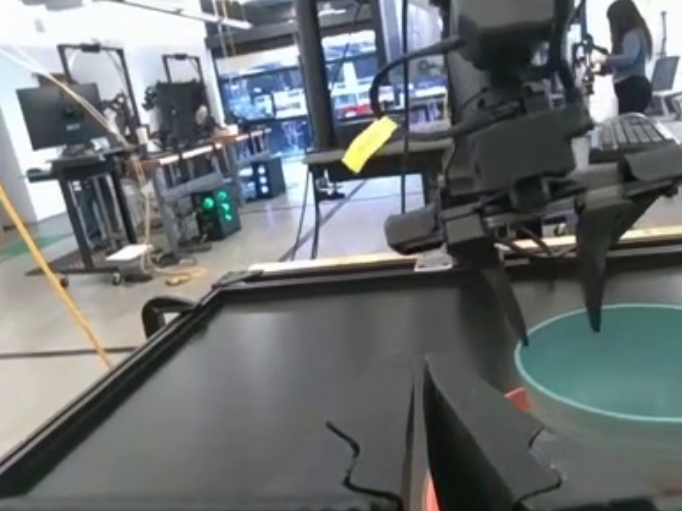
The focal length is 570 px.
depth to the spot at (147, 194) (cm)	499
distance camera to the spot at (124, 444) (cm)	50
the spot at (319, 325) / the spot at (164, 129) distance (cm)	486
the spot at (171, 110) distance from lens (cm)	518
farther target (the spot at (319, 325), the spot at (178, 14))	spot at (178, 14)
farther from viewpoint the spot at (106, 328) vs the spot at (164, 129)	spot at (164, 129)
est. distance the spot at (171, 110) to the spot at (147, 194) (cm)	81
